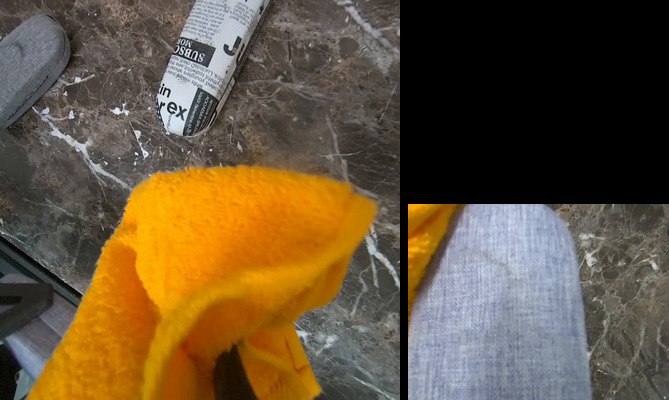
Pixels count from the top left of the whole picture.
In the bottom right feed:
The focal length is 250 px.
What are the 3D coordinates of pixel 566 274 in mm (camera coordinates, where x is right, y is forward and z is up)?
(9, 87, 8)

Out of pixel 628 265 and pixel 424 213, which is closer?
pixel 424 213

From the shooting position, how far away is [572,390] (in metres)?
0.073

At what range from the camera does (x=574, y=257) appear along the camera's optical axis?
0.093 metres

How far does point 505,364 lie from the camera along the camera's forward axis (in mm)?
71

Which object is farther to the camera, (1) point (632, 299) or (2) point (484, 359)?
(1) point (632, 299)

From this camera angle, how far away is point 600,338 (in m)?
0.217

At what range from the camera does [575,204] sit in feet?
1.007

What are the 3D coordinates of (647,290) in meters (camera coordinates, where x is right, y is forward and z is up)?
(0.087, 0.225, 0.008)

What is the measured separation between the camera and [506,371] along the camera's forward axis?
0.230 ft

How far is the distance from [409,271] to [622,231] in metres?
0.232

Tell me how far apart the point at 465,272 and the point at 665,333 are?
17.3 centimetres

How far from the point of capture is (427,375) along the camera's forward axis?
0.069 metres

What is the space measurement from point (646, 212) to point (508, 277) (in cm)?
22.6

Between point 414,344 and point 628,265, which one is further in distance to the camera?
point 628,265

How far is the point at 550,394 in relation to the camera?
2.77 inches

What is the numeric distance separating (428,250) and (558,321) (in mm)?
47

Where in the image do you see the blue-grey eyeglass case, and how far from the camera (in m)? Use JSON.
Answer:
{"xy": [497, 374], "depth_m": 0.070}
